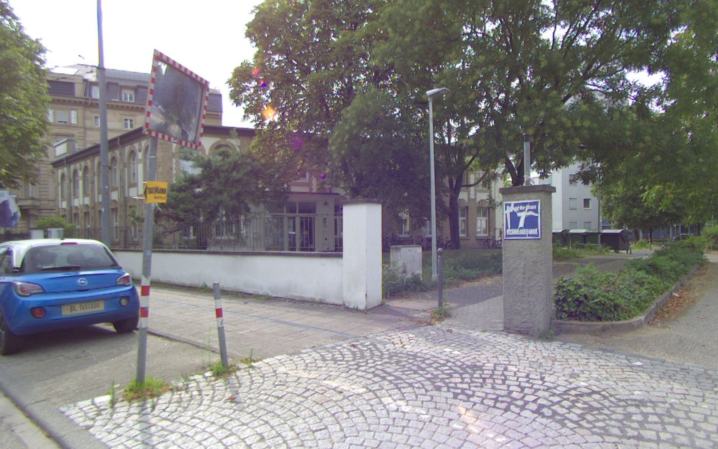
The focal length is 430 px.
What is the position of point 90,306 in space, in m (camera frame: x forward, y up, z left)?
(6.10, -1.12, 3.82)

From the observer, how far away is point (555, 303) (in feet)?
19.8

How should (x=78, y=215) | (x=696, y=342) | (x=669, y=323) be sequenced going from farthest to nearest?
(x=78, y=215)
(x=669, y=323)
(x=696, y=342)

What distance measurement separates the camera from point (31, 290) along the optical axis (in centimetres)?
574

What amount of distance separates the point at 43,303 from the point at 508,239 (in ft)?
20.7

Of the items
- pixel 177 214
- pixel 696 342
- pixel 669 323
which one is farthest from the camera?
pixel 177 214

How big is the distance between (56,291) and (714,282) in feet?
47.1

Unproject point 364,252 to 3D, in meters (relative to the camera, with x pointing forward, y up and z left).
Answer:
(7.65, -0.48, -0.09)

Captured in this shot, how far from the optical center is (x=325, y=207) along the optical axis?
2742cm

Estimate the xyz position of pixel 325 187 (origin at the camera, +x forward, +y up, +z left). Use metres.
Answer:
(29.53, 2.43, 2.28)

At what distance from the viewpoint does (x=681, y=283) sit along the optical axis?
10.5m

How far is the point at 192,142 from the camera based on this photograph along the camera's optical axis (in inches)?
181

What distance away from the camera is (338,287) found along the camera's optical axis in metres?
8.06

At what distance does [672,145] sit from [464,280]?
24.1 feet

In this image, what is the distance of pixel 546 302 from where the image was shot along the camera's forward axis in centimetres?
588

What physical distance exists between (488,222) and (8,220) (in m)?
37.0

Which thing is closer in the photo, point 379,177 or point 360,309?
point 360,309

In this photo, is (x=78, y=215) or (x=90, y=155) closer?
(x=90, y=155)

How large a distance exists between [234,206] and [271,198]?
3.36 m

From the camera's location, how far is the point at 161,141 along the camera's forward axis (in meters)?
4.04

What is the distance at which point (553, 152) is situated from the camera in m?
11.1

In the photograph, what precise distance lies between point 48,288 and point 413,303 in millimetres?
5940

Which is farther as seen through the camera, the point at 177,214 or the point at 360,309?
the point at 177,214
